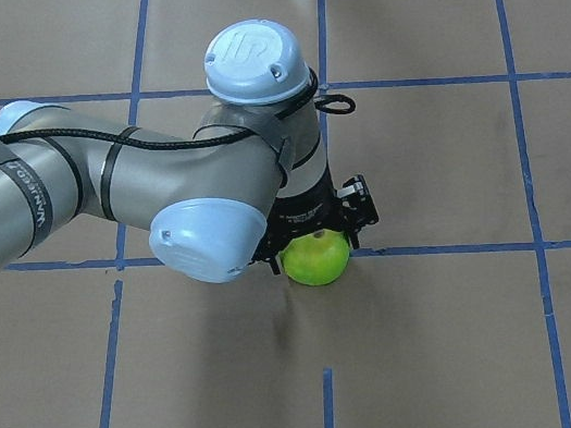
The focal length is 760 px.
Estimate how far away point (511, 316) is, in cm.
84.1
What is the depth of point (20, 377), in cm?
84.1
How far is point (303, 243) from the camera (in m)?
0.81
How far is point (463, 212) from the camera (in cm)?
89.7
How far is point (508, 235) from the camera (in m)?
0.88
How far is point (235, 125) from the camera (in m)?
0.56
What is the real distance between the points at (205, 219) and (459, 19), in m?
0.63
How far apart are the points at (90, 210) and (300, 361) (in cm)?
33.1
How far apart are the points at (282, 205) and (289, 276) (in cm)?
18.8
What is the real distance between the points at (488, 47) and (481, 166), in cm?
18.1
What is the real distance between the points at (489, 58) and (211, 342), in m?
0.51
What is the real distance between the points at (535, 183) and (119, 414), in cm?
54.8
